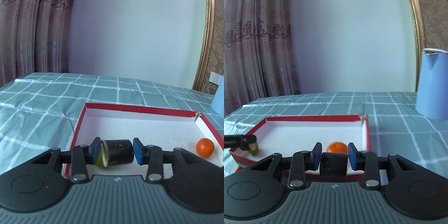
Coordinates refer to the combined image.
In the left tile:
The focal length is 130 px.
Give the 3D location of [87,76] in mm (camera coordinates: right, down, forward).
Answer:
(-117, -165, 585)

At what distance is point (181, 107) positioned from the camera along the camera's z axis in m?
0.408

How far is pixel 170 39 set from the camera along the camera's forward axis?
0.871 metres

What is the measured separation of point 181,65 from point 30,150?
1163 millimetres

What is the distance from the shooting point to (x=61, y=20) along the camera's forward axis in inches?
36.17

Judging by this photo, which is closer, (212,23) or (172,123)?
(172,123)

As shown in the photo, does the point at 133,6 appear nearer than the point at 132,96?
No

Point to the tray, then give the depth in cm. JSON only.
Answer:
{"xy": [138, 108], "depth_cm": 30.5}

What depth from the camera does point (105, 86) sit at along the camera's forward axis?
48.3cm

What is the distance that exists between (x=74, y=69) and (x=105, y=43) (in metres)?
0.436

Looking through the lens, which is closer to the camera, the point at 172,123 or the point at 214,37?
the point at 172,123

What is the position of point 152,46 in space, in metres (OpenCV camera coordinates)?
(0.343, -0.555, 0.952)

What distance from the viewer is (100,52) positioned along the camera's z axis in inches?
43.22

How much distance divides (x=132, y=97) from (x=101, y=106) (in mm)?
164

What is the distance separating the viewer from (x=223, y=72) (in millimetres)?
738

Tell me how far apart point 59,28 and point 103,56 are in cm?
52.3

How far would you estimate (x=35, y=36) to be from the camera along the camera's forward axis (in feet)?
2.385

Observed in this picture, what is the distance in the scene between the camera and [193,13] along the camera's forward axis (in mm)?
670
